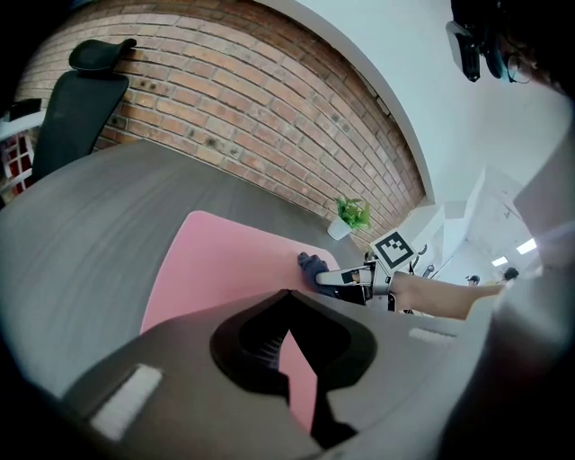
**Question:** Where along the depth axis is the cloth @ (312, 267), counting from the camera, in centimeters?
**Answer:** Maybe 28.3 cm.

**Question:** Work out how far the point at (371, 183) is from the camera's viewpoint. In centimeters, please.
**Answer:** It's 73.0 cm away.

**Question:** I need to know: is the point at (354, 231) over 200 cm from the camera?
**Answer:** No.

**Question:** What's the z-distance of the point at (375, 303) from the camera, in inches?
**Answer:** It's 7.8 in away.

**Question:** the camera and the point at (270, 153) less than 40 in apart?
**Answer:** Yes.

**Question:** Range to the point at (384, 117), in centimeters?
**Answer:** Looks like 49.8 cm.

